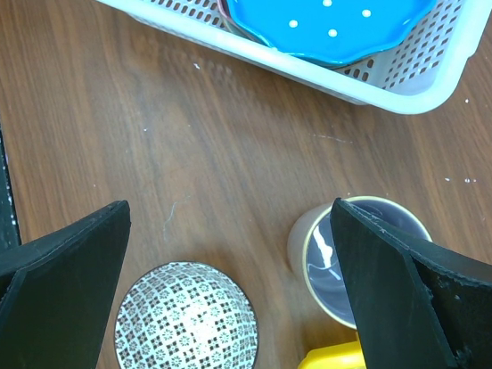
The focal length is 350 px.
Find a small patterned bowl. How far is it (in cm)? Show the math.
Pixel: (186, 320)
Edges: (118, 318), (255, 318)
Apparent size = 255 - 118 = 137 px
Physical size: about 10.7 cm
Distance = focal length * physical size / apparent size = 350 * 10.7 / 137 = 27.3 cm
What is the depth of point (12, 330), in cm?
7.1
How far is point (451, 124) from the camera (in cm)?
35.2
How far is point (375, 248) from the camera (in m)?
0.102
